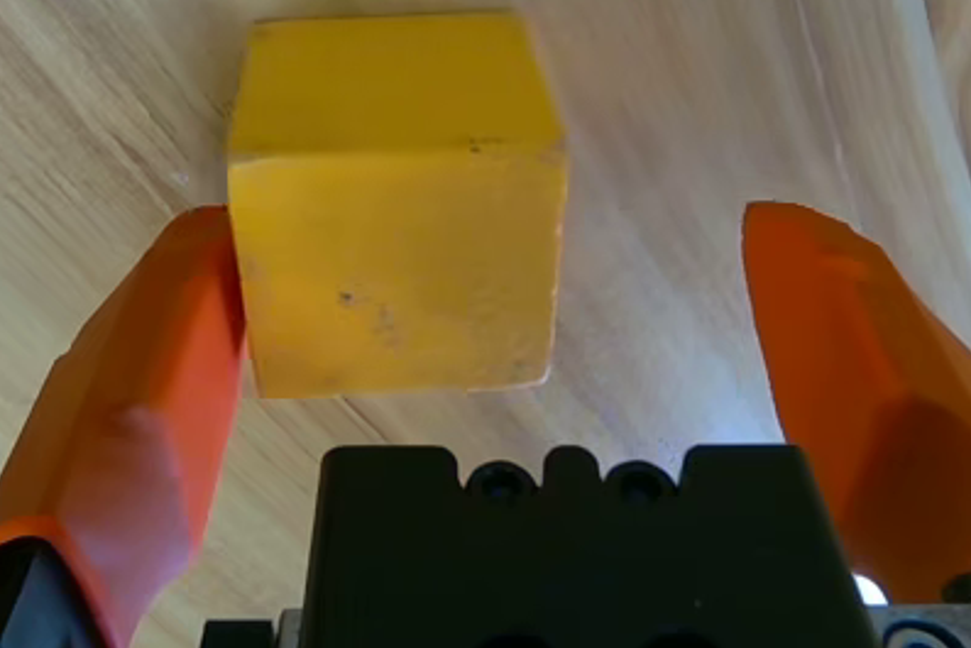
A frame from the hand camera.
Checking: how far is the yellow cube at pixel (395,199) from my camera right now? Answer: About 112 mm
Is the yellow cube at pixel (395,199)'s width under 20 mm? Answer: No
